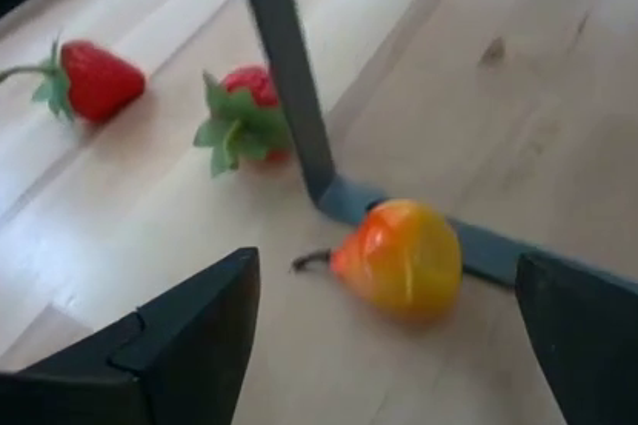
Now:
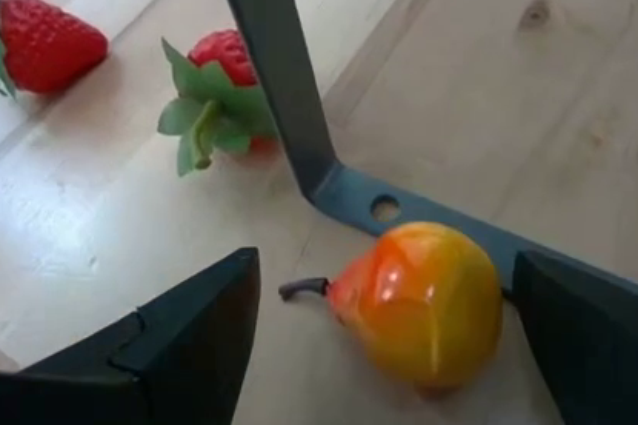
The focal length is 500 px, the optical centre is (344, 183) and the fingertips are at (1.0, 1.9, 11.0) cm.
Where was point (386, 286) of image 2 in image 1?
[372, 245]
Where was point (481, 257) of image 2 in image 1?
[443, 224]
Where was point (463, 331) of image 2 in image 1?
[429, 274]
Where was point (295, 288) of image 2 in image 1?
[306, 259]
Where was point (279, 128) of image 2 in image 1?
[292, 137]
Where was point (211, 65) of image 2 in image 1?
[239, 90]
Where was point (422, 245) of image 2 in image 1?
[398, 214]
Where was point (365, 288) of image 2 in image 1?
[357, 251]
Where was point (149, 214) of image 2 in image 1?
[186, 212]
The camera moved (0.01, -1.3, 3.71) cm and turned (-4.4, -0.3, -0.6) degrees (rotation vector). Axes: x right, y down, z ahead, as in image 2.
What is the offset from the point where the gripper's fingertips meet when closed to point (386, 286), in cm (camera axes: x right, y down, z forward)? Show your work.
Match in image 1: (372, 245)
Lens distortion: small
Corrected for the turn = (372, 245) rotated by (4.4, 0.3, 0.6) degrees = (374, 207)
Parallax in y = 207 - 286 = -79 px
Pixels from centre = 207 - 183 = 24 px
Depth = (focal length × move down - pixels from centre × move ahead) / parallax = (500 × (-1.3) - 24 × 3.71) / (-79) = (-650 - 89.04) / (-79) = -739.04 / (-79) = 9.4 cm
Right of the camera = (x - centre x) × depth / focal length = (386 - 344) × 9.4 / 500 = 0.8 cm
Down from the camera = (y - centre y) × depth / focal length = (286 - 183) × 9.4 / 500 = 1.9 cm
Offset = (right, down, depth) - fingertips = (0.8, 1.9, 9.4) - (1.0, 1.9, 11.0) = (-0.2, 0.0, -1.6) cm
Is that point where the fingertips would close? yes
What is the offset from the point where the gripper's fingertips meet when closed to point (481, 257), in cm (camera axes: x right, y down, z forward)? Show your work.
Match in image 1: (443, 224)
Lens distortion: small
Corrected for the turn = (443, 224) rotated by (4.4, 0.3, 0.6) degrees = (445, 187)
Parallax in y = 187 - 257 = -70 px
Pixels from centre = 187 - 183 = 4 px
Depth = (focal length × move down - pixels from centre × move ahead) / parallax = (500 × (-1.3) - 4 × 3.71) / (-70) = (-650 - 14.84) / (-70) = -664.84 / (-70) = 9.5 cm
Right of the camera = (x - centre x) × depth / focal length = (481 - 344) × 9.5 / 500 = 2.6 cm
Down from the camera = (y - centre y) × depth / focal length = (257 - 183) × 9.5 / 500 = 1.4 cm
Offset = (right, down, depth) - fingertips = (2.6, 1.4, 9.5) - (1.0, 1.9, 11.0) = (1.6, -0.5, -1.5) cm
Is that point where the fingertips would close? yes
